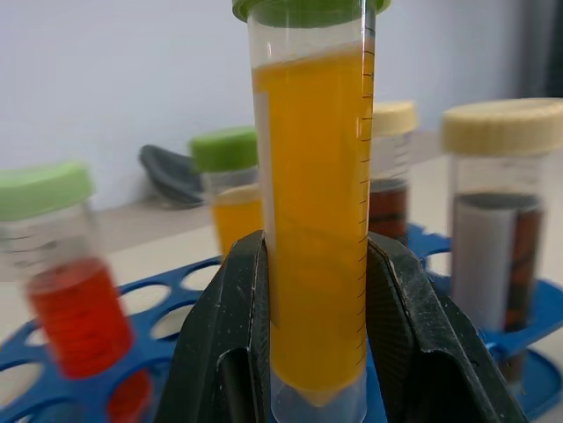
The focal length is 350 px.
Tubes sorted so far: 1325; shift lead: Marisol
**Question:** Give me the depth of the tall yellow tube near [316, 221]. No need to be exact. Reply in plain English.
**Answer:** Its depth is about 8 cm.

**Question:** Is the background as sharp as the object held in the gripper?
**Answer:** No, the background is blurrier than the held object.

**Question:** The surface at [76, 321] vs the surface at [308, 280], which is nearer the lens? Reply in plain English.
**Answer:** That would be the surface at [308, 280].

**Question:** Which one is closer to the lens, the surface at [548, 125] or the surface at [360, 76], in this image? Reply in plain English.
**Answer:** The surface at [360, 76] is in front.

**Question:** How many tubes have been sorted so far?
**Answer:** 1325 tubes

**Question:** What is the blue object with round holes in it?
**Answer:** A tube rack

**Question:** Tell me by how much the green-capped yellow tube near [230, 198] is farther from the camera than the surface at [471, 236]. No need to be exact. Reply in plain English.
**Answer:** It's 3 cm deeper.

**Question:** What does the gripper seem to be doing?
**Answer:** It seems to be lifting a tube out of a rack or placing it into one.

